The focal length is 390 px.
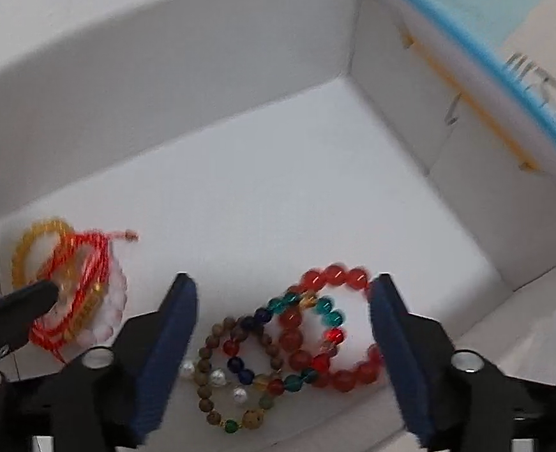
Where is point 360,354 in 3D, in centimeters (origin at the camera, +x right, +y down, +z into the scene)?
(4.7, 7.5, 21.7)

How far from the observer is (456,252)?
245mm

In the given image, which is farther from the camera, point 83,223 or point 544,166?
point 83,223

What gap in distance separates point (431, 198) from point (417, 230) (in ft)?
0.092

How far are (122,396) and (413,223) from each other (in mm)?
224

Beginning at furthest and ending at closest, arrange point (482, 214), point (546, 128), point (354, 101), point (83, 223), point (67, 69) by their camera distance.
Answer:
1. point (354, 101)
2. point (83, 223)
3. point (482, 214)
4. point (67, 69)
5. point (546, 128)

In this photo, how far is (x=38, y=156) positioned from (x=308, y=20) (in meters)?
0.212

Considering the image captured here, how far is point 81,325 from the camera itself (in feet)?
0.697

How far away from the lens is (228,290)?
0.238 metres

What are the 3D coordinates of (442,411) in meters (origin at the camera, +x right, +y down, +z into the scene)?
(0.032, 0.038, 0.067)

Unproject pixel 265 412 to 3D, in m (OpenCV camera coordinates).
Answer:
(-0.008, 0.106, 0.205)

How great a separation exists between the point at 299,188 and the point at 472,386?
0.210 m

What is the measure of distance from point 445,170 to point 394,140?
0.173 feet

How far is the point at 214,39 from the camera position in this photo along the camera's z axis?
228mm

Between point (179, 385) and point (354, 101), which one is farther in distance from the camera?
point (354, 101)

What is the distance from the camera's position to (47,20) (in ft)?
1.068

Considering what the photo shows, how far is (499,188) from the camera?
8.01 inches

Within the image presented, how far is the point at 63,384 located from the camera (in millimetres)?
69

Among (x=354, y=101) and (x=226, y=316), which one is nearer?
(x=226, y=316)

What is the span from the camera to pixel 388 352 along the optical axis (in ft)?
0.323

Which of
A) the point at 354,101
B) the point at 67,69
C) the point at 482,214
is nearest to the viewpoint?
the point at 67,69

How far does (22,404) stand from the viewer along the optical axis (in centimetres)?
6.7

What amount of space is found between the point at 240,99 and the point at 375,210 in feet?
0.420
